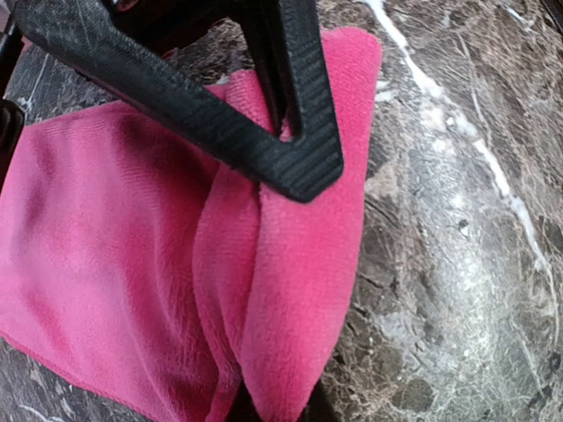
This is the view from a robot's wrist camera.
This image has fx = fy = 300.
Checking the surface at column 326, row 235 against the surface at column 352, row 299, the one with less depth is the surface at column 326, row 235.
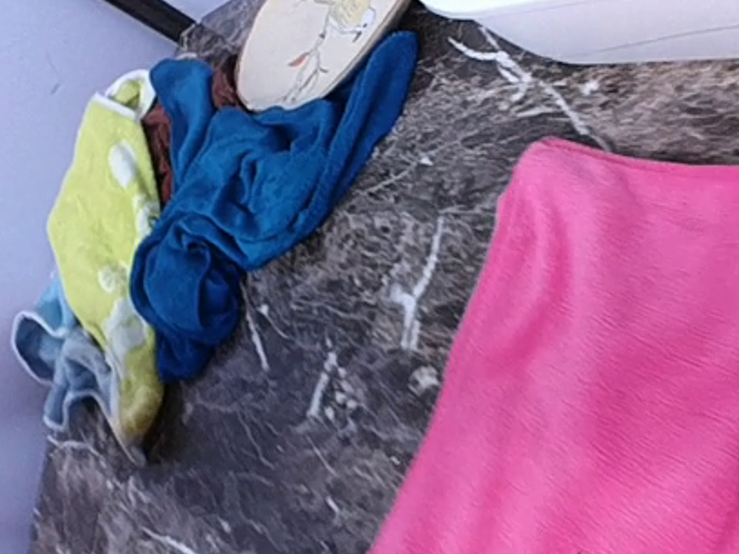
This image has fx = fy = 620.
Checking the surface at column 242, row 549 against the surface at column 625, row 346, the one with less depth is the surface at column 625, row 346.
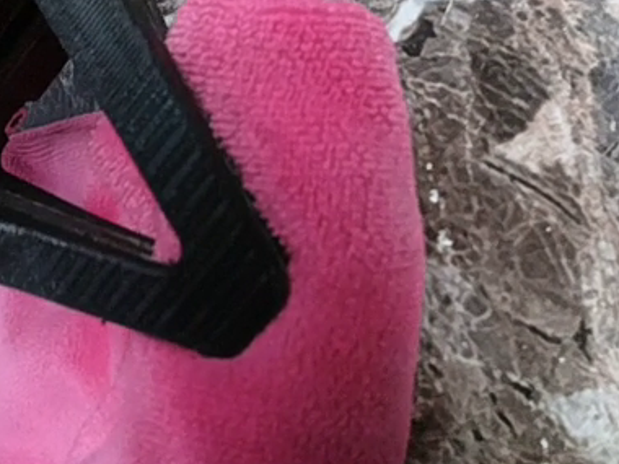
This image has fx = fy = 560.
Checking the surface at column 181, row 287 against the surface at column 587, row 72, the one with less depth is the surface at column 181, row 287.
